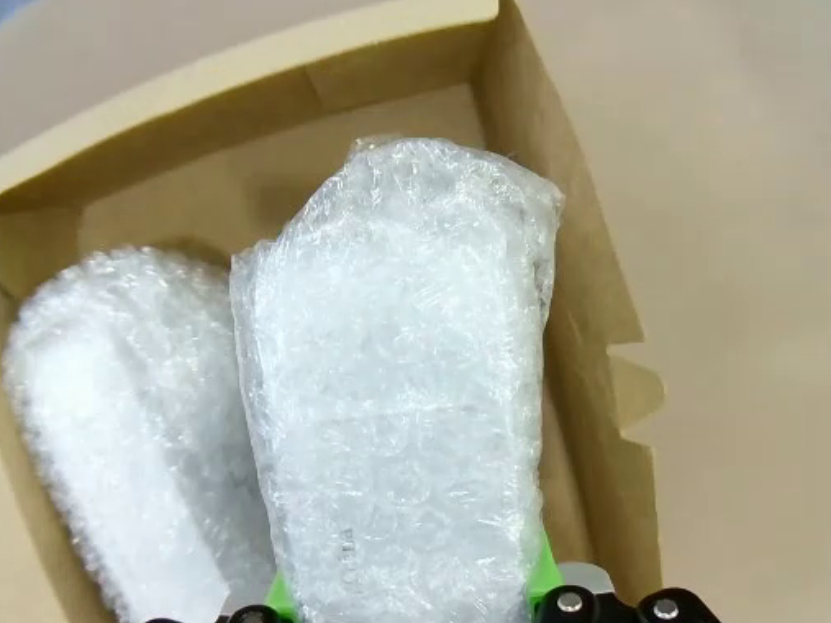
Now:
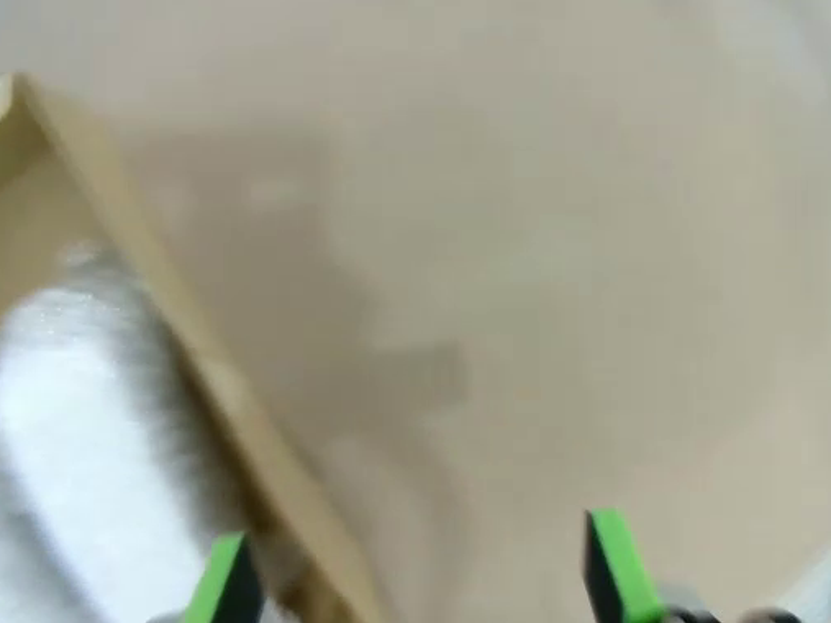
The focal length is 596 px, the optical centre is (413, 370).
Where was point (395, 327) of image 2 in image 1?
[715, 391]
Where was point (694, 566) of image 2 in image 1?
out of view
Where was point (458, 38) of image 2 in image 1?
[818, 136]
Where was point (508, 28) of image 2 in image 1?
out of view
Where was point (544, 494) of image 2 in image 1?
[775, 593]
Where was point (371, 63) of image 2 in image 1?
[750, 132]
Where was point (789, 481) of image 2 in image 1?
out of view
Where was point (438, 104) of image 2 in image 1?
[796, 191]
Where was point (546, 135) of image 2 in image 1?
out of view
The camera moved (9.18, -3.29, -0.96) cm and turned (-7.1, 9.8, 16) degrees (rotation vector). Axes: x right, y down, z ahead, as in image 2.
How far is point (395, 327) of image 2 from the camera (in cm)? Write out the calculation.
Same point in image 1: (715, 391)
Lens distortion: too large to triangulate
Estimated depth ≈ 26.5 cm
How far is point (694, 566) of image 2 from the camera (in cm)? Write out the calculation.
Same point in image 1: out of view, so can't triangulate
Estimated depth ≈ 34.5 cm
